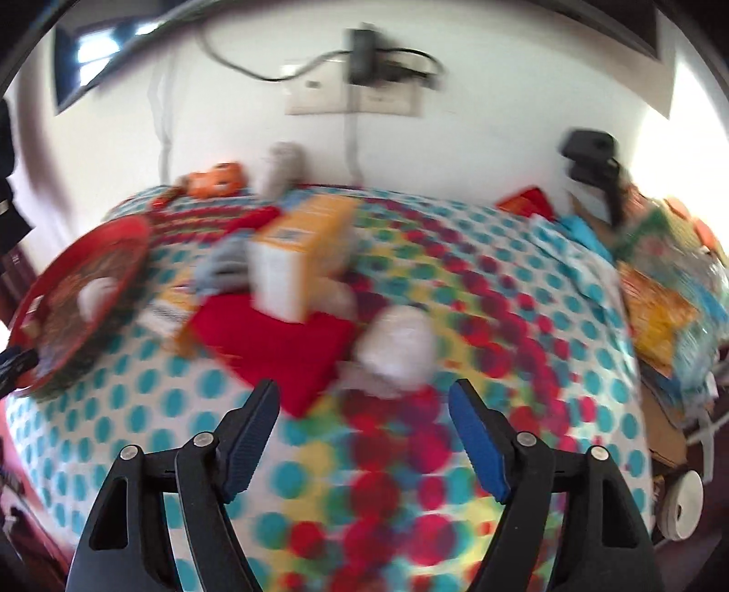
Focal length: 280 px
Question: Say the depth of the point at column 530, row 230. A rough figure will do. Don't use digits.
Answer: Thirteen inches.

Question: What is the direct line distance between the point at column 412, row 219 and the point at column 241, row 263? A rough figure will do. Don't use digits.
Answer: Nine inches.

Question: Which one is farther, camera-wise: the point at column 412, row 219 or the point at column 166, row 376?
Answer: The point at column 412, row 219.

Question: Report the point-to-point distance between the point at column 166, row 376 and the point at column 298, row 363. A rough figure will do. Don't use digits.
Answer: Five inches.

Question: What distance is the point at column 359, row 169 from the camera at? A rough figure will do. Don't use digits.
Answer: Fourteen inches.

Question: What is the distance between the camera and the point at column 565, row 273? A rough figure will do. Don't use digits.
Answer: Ten inches.

